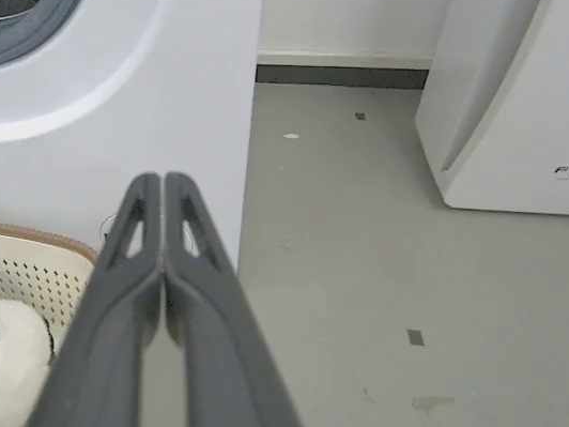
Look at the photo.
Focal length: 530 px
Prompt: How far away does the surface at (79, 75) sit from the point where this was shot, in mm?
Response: 470 mm

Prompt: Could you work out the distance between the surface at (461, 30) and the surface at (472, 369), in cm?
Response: 43.7 cm

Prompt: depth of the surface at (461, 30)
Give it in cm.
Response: 77.1 cm

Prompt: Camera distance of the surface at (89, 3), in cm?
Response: 42.2 cm

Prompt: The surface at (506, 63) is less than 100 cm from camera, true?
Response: yes

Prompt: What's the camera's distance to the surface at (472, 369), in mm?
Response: 681 mm

